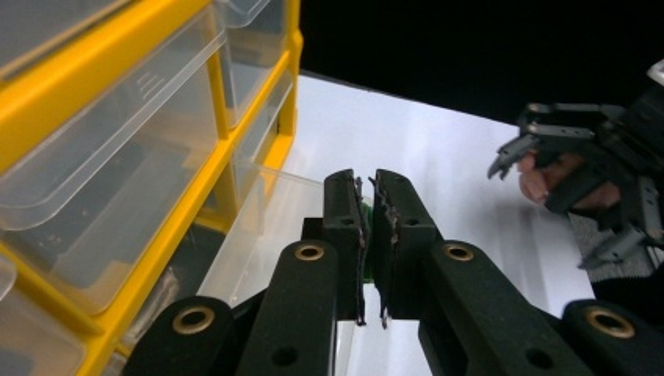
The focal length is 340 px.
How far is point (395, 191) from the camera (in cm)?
9.6
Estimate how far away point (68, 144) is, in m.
0.093
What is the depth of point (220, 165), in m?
0.204
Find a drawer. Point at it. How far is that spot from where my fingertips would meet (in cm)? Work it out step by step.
Where the fingertips would meet: at (361, 210), depth ≈ 11.4 cm
Drawer: at (91, 191), depth ≈ 11.4 cm
Forward = object depth − fingertip depth = 11.4 − 11.4 = 0.0 cm
Right of the fingertips ≈ -9.1 cm
Down from the fingertips ≈ -0.6 cm
Straight-line distance = √(forward² + right² + down²) = √(0.0² + (-9.1)² + (-0.6)²) = 9.1 cm
